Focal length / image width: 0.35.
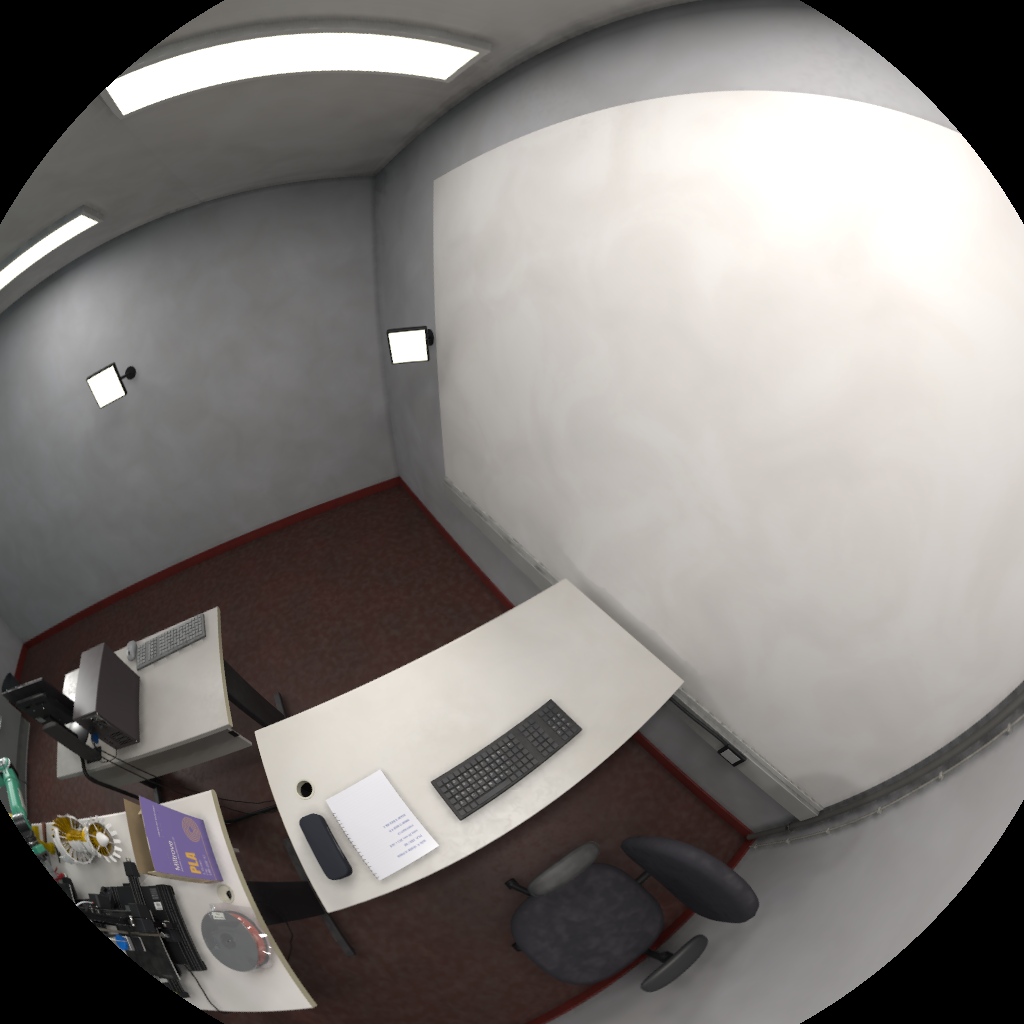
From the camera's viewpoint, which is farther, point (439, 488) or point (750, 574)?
point (439, 488)

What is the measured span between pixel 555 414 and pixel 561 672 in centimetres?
87.2

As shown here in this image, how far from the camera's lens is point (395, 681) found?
1.007 meters

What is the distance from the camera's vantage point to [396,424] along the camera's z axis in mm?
2831

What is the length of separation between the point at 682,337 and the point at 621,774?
179.9 cm

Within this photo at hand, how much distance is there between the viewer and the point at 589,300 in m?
0.885

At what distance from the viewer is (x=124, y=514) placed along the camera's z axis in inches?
64.28

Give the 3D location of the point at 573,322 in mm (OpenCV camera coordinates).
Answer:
(189, -581, 969)

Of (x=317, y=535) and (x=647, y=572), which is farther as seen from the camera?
(x=317, y=535)

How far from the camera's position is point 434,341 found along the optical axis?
69.69 inches

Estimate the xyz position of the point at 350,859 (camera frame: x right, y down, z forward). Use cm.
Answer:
(-41.9, 90.2, 52.9)

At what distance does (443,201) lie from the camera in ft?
3.935

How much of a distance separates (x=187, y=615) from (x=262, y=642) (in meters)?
0.886

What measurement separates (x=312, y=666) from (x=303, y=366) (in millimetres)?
2121

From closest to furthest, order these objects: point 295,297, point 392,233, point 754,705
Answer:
point 754,705 < point 392,233 < point 295,297

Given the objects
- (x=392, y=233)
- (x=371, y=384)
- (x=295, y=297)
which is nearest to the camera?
(x=392, y=233)

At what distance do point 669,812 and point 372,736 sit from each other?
4.631ft

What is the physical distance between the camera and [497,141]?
81.6cm

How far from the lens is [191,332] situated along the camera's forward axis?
151.1 cm

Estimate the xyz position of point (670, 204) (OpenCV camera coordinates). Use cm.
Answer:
(37.6, -72.9, 55.3)

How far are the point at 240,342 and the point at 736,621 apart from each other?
3157 millimetres

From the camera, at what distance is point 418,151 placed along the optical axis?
1177mm
